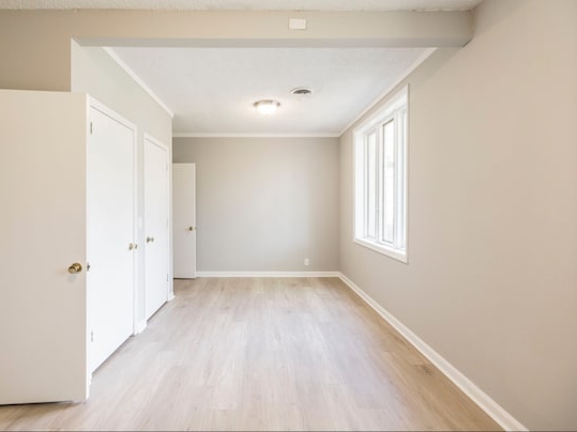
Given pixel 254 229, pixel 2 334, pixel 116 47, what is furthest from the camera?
pixel 254 229

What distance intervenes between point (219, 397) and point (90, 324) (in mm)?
1039

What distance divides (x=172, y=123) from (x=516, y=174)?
14.5 ft

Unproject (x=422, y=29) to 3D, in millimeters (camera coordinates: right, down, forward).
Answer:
(857, -1204, 2143)

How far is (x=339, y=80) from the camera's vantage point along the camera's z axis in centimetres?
329

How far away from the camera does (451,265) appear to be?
244 centimetres

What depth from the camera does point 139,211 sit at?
3.15 metres

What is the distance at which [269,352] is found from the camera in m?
2.78

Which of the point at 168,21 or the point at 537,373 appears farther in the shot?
the point at 168,21

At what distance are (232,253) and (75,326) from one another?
3775 millimetres

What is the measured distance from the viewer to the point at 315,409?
201 cm

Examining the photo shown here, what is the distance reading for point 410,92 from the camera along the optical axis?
307 cm

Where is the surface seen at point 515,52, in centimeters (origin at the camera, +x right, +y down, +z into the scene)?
(123, -89, 183)

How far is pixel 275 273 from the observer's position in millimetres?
5746

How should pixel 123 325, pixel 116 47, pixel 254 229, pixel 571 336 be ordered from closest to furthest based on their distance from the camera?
pixel 571 336 < pixel 116 47 < pixel 123 325 < pixel 254 229

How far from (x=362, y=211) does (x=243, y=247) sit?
84.6 inches

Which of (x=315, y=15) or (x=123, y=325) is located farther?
(x=123, y=325)

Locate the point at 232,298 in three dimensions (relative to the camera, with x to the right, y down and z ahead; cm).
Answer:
(-76, 113, 437)

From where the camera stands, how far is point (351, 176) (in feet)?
16.6

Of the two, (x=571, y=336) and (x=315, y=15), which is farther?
(x=315, y=15)

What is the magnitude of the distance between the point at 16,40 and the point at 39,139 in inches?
28.7

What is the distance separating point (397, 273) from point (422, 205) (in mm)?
840

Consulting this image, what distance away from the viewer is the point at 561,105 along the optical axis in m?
1.56
